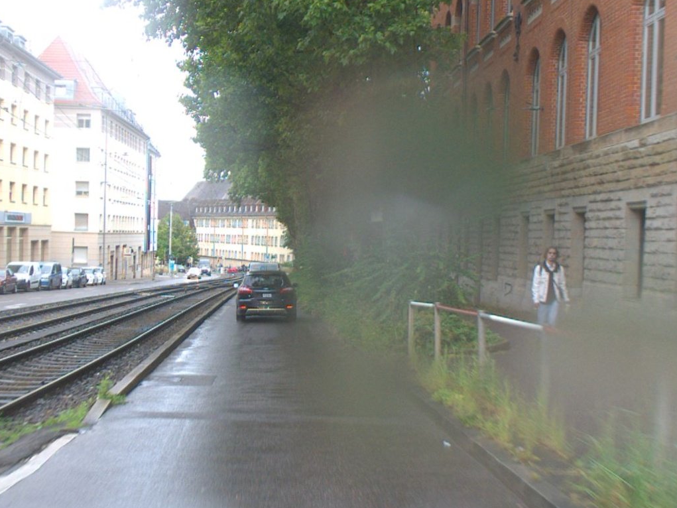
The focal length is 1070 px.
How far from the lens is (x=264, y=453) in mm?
9000

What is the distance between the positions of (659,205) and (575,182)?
18.0 ft

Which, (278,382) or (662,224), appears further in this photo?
(662,224)

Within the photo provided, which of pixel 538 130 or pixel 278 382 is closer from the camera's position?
pixel 278 382

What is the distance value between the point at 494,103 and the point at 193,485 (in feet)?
93.6

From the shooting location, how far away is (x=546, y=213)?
27697 millimetres

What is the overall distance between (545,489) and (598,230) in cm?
1640

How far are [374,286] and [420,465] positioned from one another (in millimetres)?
12111

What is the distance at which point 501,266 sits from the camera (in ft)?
107

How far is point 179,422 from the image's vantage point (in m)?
10.6

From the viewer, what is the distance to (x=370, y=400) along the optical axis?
510 inches

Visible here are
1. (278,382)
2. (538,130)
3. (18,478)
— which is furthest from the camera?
(538,130)

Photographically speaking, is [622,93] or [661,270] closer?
[661,270]

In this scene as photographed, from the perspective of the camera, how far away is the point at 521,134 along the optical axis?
102 ft

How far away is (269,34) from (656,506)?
20.9m

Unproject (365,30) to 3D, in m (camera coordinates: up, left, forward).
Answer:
(4.19, -0.53, 21.17)

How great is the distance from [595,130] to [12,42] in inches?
2389

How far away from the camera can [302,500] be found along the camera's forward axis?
7.33 m

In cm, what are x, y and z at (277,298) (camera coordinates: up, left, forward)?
(-125, 178, 3108)

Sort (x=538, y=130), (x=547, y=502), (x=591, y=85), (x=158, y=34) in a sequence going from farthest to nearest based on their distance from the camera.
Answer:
(x=158, y=34)
(x=538, y=130)
(x=591, y=85)
(x=547, y=502)

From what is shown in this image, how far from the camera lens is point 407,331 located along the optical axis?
1776 cm

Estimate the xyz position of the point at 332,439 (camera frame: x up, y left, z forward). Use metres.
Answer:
(-1.65, 0.06, 9.97)

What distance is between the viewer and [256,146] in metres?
53.5
